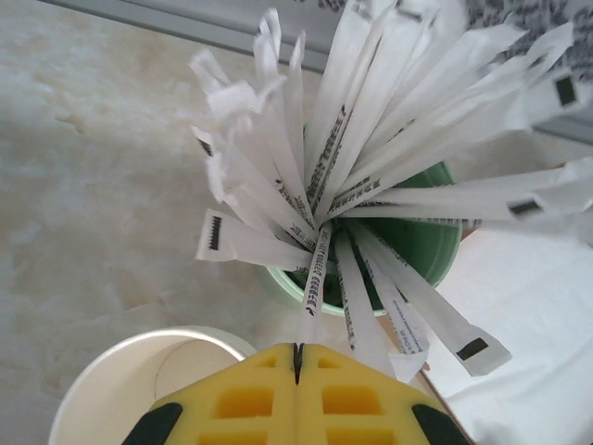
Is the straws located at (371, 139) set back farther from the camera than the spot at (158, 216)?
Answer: no
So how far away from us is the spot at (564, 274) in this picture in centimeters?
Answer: 32.8 cm
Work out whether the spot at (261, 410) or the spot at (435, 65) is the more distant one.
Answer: the spot at (435, 65)
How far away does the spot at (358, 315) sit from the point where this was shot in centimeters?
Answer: 12.7 cm
